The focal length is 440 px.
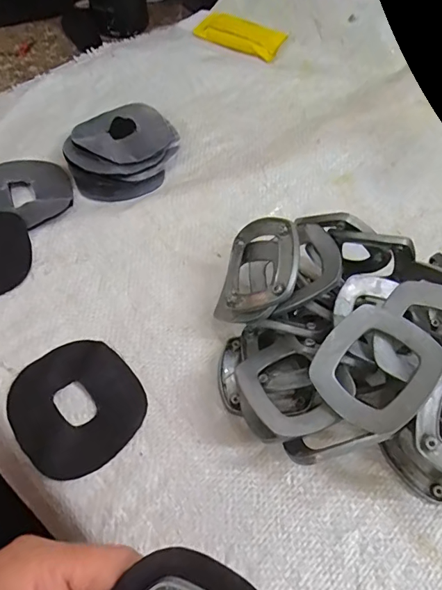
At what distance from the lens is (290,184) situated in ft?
1.223

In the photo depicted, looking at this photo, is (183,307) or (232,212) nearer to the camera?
(183,307)

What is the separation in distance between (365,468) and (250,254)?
0.151 meters

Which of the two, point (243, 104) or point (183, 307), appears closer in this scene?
point (183, 307)

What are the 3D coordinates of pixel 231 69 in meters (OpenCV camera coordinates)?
(0.011, -0.244, 0.473)

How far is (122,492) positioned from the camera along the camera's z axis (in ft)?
0.813

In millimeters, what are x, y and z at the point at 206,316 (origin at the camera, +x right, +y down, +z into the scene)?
(-10, 16, 311)

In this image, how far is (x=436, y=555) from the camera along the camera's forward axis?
9.27 inches

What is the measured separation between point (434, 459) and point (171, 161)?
0.306 metres

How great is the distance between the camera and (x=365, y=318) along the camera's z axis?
242 mm

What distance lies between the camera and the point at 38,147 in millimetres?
403

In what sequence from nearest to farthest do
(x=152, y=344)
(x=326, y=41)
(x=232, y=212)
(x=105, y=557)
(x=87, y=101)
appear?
(x=105, y=557) → (x=152, y=344) → (x=232, y=212) → (x=87, y=101) → (x=326, y=41)

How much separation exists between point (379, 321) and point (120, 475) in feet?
0.563

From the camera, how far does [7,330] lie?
29.8 cm

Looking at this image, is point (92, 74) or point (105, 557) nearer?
point (105, 557)

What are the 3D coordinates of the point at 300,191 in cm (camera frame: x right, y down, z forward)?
(6.8, -8.8, 37.2)

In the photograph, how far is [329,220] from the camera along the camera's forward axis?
27.3 centimetres

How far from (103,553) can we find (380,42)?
0.536 metres

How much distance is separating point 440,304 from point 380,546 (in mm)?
136

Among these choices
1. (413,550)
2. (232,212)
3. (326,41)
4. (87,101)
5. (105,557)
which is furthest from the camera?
(326,41)

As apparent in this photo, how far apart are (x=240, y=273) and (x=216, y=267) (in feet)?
0.115

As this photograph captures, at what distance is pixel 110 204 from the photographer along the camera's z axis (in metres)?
0.365

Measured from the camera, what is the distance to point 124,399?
276 mm
